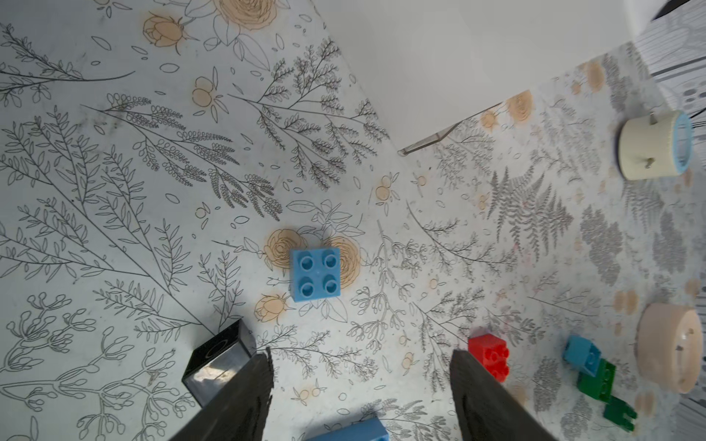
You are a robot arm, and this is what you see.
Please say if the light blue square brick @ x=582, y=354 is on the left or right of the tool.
Right

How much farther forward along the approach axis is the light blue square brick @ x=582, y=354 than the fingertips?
Approx. 5.4 inches

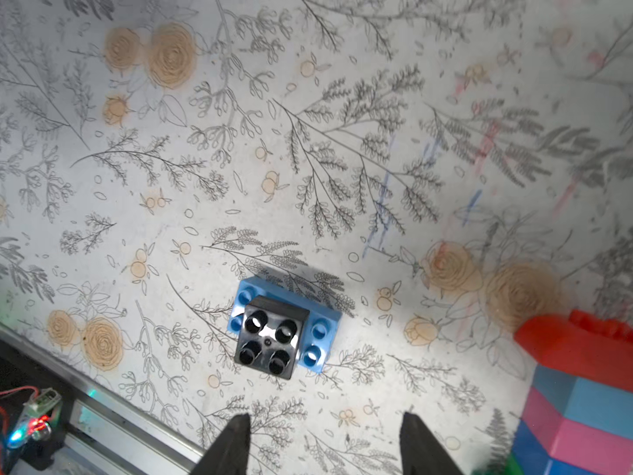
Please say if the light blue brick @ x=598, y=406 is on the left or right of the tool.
Right

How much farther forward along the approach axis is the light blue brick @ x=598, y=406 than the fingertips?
Approx. 1.1 inches

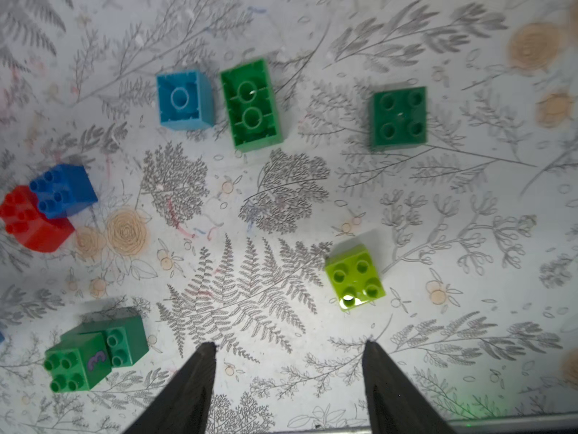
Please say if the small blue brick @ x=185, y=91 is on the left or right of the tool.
Left

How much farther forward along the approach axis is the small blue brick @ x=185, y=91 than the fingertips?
Approx. 4.8 inches

